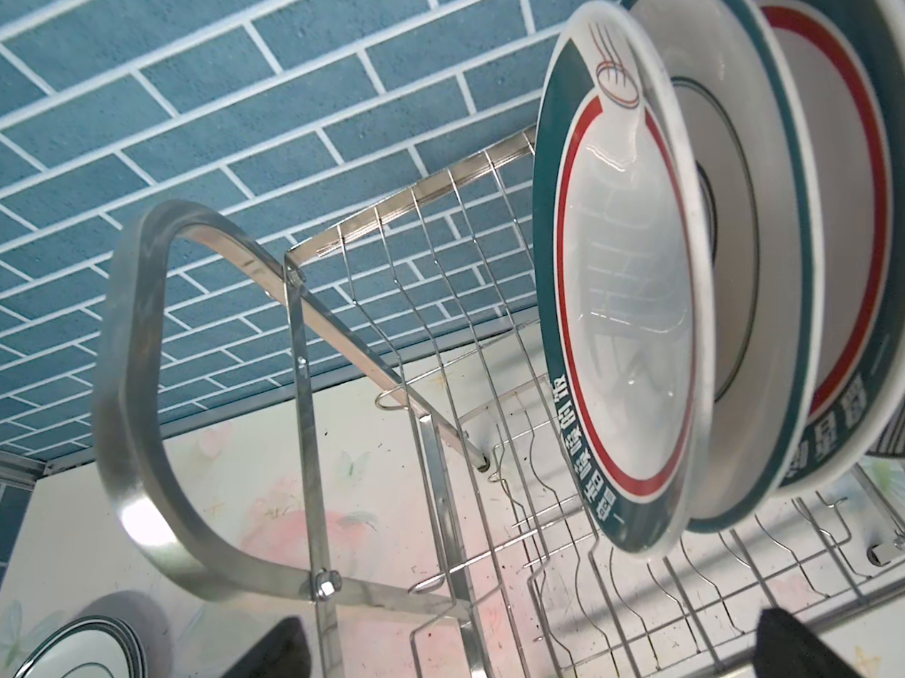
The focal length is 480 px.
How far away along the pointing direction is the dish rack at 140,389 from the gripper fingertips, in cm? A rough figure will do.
6 centimeters
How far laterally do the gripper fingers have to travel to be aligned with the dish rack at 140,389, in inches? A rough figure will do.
5 inches to the left
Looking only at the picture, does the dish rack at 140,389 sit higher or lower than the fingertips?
higher
